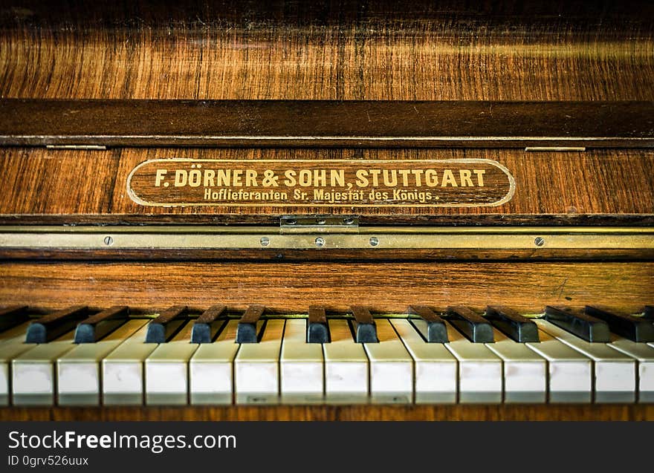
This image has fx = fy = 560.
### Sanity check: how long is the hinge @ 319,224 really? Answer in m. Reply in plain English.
The actual length of the hinge @ 319,224 is close to 0.054 meters.

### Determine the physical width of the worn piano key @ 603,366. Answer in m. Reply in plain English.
Side to side, the width of the worn piano key @ 603,366 is about 0.023 meters.

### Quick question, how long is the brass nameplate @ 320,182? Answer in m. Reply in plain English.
Tip to tip, the brass nameplate @ 320,182 measures about 0.270 meters.

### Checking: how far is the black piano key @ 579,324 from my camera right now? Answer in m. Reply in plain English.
The depth at the black piano key @ 579,324 is 0.350 meters.

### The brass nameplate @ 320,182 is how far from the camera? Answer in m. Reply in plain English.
Measured from the camera, the brass nameplate @ 320,182 is 0.394 meters away.

